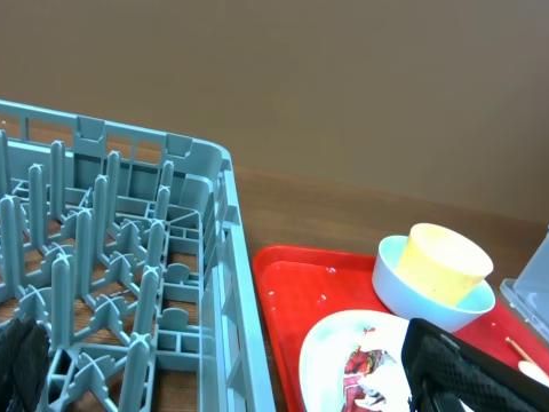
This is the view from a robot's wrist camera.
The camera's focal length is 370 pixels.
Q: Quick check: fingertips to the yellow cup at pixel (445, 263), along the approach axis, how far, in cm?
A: 20.9
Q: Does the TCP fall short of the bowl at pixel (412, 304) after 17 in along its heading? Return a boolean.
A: false
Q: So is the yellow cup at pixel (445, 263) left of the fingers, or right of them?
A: right
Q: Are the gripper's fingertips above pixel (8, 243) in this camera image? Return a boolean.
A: false
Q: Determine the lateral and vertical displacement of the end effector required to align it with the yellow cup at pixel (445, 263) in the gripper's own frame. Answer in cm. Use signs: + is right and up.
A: [+20.0, -12.2]
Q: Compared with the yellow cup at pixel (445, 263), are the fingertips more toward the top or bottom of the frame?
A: bottom
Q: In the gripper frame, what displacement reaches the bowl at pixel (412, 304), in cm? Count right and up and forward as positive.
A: [+18.2, -17.1, +21.1]
